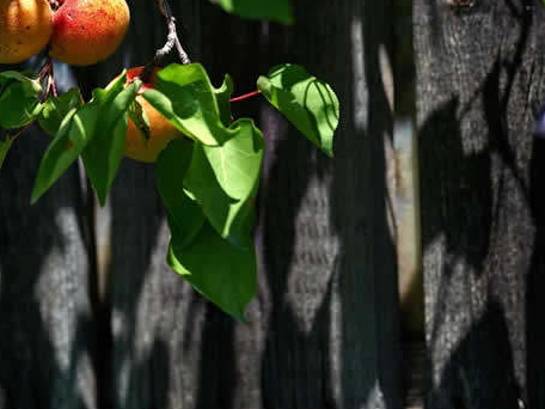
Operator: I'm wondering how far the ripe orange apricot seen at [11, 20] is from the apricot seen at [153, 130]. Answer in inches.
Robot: ~3.5 in
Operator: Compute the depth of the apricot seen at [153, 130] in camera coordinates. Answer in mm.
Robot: ~732 mm
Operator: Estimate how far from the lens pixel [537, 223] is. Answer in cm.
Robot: ~89.4 cm
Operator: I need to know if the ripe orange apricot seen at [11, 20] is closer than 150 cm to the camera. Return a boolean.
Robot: True
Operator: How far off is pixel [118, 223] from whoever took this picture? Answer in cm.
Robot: ~97.2 cm
